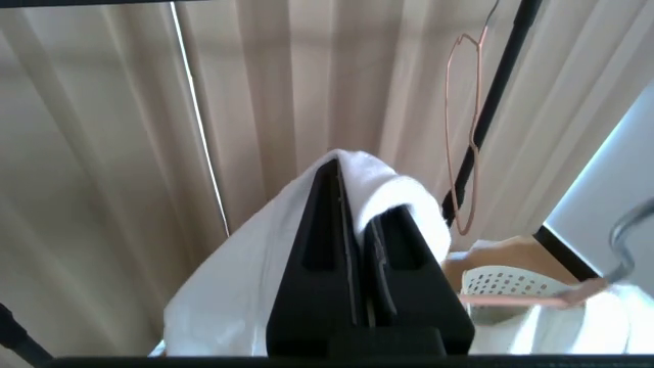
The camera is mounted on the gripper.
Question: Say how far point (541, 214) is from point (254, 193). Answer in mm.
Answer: 1029 mm

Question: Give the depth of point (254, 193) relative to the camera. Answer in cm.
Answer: 77.6 cm

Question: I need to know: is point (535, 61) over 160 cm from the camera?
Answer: no

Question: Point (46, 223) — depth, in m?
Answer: 0.646 m

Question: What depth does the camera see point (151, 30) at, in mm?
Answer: 510 mm

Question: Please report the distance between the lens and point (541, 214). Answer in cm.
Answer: 118.2 cm

